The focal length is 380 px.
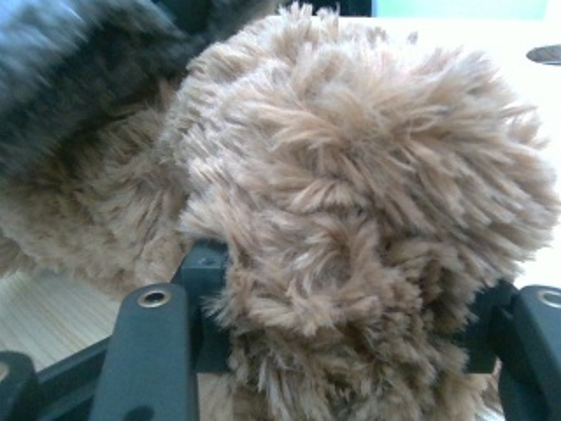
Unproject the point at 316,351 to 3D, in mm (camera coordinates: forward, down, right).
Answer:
(70, 26, 7)

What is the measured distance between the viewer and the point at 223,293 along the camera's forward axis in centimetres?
7.2

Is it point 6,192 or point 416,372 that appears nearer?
point 416,372

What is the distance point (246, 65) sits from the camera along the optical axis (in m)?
0.090

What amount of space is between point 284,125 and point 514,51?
1.140ft

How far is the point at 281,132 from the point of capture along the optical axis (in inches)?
2.98

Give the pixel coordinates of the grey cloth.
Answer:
[16,79]

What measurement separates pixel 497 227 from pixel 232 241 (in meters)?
0.049

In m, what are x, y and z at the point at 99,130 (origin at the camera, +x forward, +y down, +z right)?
(0.137, -0.028, -0.064)

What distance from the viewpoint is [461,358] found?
0.072 metres

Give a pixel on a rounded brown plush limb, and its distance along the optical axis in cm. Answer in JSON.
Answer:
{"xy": [365, 158], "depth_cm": 7.1}

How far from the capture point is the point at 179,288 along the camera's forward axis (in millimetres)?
71

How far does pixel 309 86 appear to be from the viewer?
0.078 metres

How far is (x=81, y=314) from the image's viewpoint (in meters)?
0.191

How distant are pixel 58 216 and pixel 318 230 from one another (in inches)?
4.62

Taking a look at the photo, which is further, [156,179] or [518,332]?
[156,179]

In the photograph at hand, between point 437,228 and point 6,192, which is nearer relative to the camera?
point 437,228

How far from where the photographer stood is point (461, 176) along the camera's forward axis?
67 mm

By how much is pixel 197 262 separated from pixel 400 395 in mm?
46
